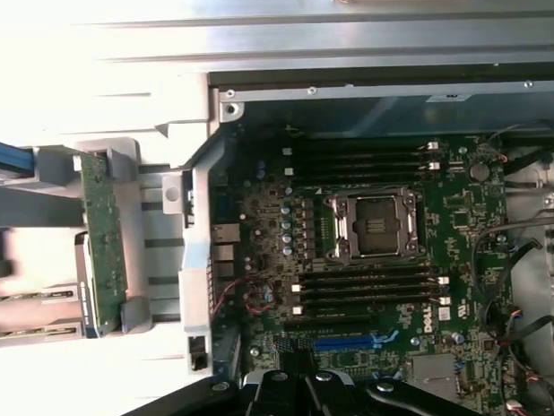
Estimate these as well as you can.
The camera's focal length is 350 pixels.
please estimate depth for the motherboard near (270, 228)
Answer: 14.3in
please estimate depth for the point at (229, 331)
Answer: 12.6in
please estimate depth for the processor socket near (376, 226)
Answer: 14.3in
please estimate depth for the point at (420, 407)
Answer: 3.5in
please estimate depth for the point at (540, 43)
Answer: 15.6in
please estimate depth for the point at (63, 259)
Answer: 14.3in
